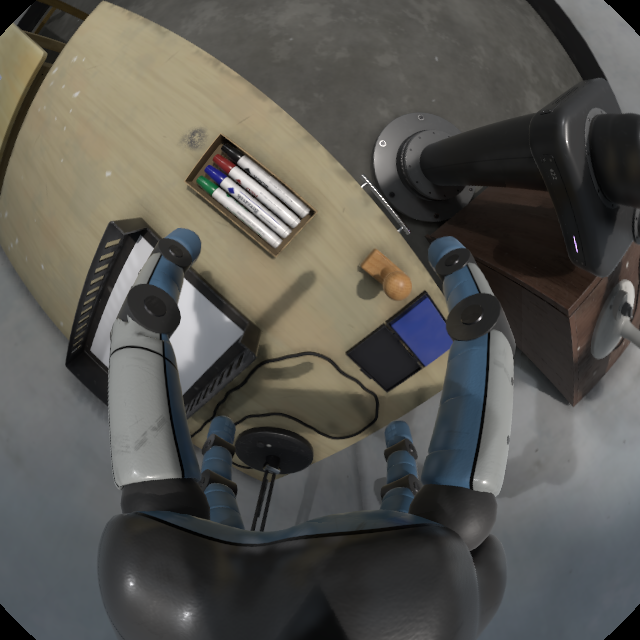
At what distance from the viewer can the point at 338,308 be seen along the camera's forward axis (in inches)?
13.66

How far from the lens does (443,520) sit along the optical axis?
3.2 centimetres

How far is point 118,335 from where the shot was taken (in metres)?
0.050

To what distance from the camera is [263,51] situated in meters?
0.637

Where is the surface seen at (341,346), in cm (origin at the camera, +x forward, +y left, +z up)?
(37.5, -3.1, -3.9)

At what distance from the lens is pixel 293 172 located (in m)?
0.266

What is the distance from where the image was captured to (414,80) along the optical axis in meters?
0.702

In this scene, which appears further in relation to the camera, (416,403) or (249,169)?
(416,403)

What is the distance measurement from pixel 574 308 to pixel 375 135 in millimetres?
927

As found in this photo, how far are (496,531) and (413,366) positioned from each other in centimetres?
60.0

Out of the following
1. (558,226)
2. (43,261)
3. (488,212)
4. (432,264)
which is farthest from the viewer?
(488,212)

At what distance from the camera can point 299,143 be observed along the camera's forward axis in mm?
249

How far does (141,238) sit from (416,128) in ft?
3.386

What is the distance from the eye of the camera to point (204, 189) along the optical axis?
0.848 ft

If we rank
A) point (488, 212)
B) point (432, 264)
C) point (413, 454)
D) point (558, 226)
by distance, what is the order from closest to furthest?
1. point (432, 264)
2. point (413, 454)
3. point (558, 226)
4. point (488, 212)

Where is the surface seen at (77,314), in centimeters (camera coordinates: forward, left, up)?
(27.7, 37.9, 0.9)

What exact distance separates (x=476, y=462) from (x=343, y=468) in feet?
3.319

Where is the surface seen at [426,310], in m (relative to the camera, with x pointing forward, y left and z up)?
(0.334, -0.146, 0.013)

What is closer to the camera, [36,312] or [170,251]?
[170,251]

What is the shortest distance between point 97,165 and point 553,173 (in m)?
0.661

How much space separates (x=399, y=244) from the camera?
0.307 meters

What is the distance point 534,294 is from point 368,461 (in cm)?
86.8

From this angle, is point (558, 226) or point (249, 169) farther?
point (558, 226)
